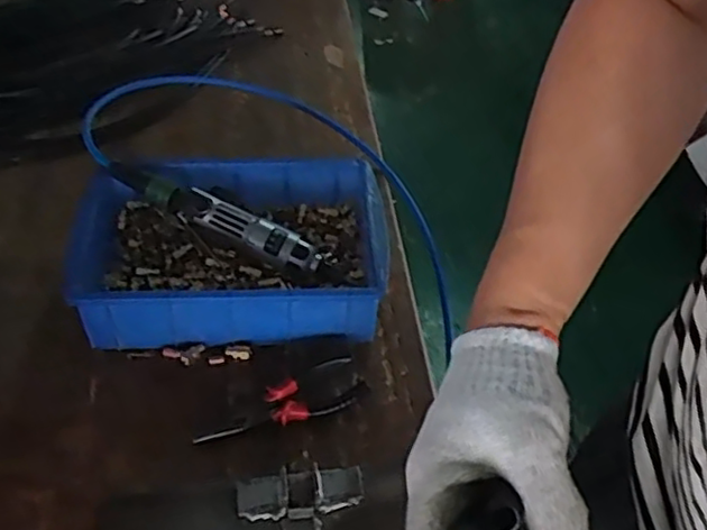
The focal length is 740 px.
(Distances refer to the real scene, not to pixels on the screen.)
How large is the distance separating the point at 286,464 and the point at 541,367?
1.024 ft

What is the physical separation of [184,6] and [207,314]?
2.012 ft

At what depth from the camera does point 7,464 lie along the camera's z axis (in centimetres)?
60.3

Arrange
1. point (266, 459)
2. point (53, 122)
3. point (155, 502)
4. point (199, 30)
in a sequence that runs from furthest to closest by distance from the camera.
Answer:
1. point (199, 30)
2. point (53, 122)
3. point (266, 459)
4. point (155, 502)

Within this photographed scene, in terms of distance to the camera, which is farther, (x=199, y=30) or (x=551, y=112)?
(x=199, y=30)

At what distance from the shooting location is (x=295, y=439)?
2.121 feet

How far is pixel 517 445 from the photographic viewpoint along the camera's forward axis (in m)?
0.35

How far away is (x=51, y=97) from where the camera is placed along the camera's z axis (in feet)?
2.99

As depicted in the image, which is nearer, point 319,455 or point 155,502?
point 155,502

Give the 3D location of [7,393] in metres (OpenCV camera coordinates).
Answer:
(-0.307, 0.114, 0.656)

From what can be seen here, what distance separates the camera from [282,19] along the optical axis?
3.762 ft

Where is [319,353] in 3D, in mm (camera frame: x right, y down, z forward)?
(-33, 85, 712)

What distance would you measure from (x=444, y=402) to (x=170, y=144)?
2.156 feet

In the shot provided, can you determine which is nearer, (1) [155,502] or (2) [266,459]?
(1) [155,502]

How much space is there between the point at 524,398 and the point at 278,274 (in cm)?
41.7

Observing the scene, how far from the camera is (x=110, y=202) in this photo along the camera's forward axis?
2.536 feet

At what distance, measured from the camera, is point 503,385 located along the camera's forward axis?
0.37 meters

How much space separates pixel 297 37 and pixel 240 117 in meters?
0.25

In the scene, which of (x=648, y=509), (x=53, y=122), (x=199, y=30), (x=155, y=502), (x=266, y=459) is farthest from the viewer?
(x=199, y=30)

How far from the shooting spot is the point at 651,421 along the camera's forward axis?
0.41m

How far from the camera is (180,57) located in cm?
102.5

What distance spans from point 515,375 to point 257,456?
32.8cm

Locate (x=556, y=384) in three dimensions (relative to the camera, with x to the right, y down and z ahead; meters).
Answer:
(0.106, 0.062, 0.386)
